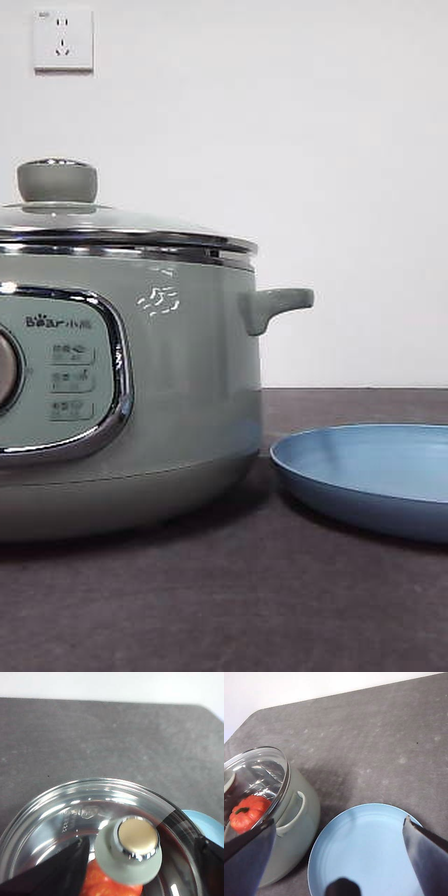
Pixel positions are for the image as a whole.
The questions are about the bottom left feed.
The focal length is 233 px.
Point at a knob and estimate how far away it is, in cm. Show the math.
Pixel: (131, 848)
Edge pixels: (128, 816), (128, 884)
Span in pixels = 884 - 816 = 68 px
Actual span: about 6.3 cm
Distance from the camera = focal length * actual span / span in pixels = 233 * 6.3 / 68 = 21.6 cm
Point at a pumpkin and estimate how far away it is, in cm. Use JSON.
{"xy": [109, 894], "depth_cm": 26.3}
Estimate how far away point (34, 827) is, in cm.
26.5
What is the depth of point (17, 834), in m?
0.246
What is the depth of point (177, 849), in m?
0.328
